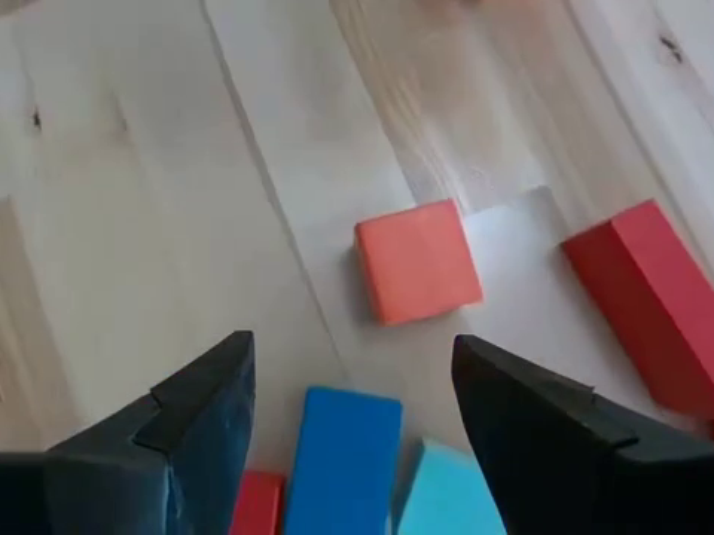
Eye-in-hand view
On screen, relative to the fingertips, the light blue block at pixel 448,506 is lower.
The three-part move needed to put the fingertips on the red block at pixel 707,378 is 3.6 inches to the right, 0.5 inches down and 0.4 inches forward.
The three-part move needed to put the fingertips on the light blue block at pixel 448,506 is 1.1 inches to the right, 2.2 inches down and 0.4 inches forward.
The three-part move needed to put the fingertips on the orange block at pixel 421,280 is 0.8 inches to the right, 0.3 inches up and 1.1 inches forward.
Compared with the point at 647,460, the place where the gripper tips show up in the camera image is higher.
